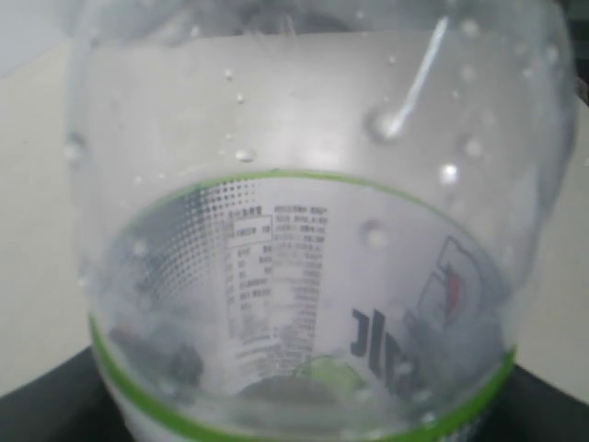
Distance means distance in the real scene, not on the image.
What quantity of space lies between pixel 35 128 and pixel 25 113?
0.045 m

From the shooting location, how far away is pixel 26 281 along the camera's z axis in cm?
28.6

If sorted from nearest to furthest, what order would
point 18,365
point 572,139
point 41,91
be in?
point 18,365, point 572,139, point 41,91

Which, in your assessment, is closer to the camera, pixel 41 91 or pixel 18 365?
pixel 18 365

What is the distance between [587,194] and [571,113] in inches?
5.37

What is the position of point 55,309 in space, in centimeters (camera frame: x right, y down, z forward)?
(-13.8, 6.4, 26.6)

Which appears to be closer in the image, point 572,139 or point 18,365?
point 18,365

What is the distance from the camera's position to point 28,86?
1.817 feet

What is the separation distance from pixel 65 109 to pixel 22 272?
25.7 centimetres

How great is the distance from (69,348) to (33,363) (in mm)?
18

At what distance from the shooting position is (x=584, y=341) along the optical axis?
232 millimetres

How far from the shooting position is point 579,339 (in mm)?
233

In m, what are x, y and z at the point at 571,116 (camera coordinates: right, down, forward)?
(0.258, -0.078, 0.425)

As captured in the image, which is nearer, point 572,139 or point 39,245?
point 39,245

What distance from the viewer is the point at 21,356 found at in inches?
9.46

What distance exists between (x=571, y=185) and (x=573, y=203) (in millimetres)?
23

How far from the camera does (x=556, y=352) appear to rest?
8.97 inches

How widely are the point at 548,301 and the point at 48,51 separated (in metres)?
0.690

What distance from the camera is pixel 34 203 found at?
35.5 cm

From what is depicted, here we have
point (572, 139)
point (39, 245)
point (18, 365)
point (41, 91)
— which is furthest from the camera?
point (41, 91)

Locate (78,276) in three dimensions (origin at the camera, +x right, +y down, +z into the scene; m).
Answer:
(-0.135, 0.048, 0.288)

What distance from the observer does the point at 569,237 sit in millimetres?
295

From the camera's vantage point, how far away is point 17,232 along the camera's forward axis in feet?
1.069
